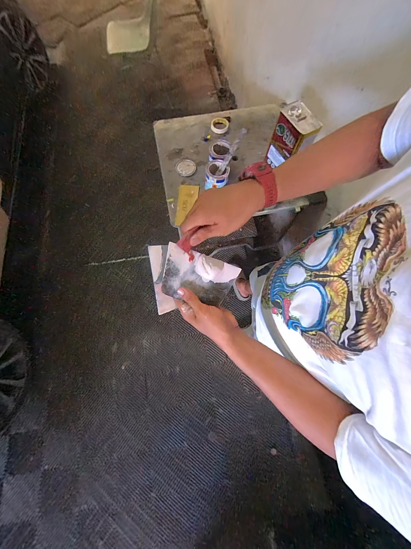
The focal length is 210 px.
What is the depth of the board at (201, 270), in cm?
39.5
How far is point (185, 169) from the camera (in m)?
1.060
